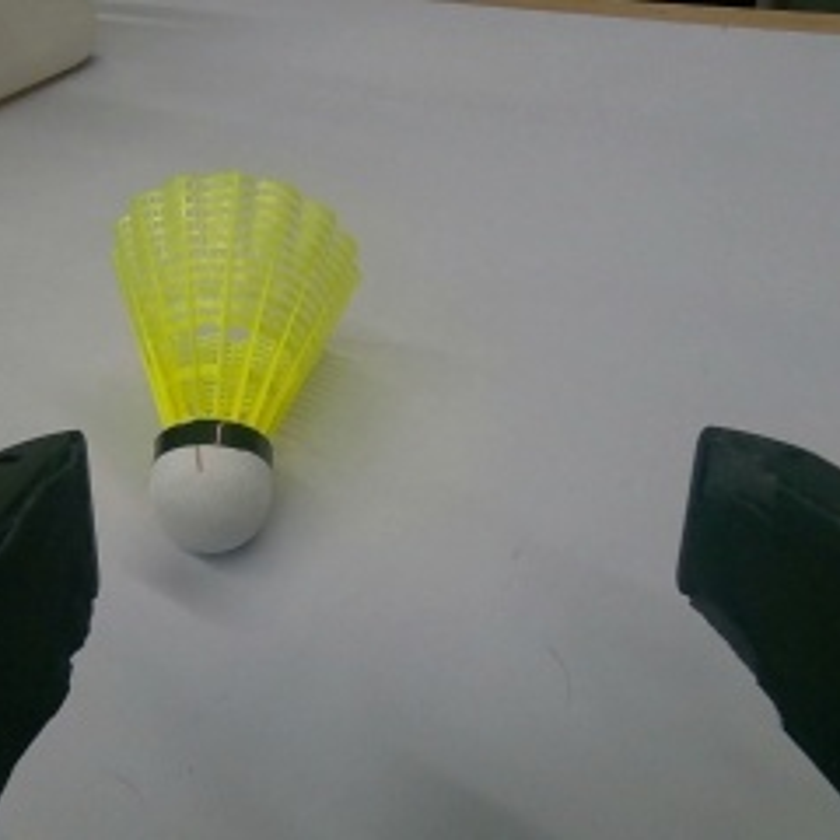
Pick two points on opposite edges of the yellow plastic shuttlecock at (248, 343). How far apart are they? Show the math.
Real size ≈ 7.4 cm
Opposite edges: (221, 173), (272, 491)
Size in the image = √((272 - 221)² + (491 - 173)²) = 322 px
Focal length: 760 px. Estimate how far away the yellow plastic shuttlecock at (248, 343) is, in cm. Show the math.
Depth = focal length · real size / size in the image = 760 · 7.4 / 322 = 17.5 cm
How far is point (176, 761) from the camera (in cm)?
13.8
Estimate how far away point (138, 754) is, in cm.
14.0
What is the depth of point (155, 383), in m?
0.18
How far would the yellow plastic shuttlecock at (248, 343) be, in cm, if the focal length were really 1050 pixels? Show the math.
Depth = focal length · real size / size in the image = 1050 · 7.4 / 322 = 24.1 cm
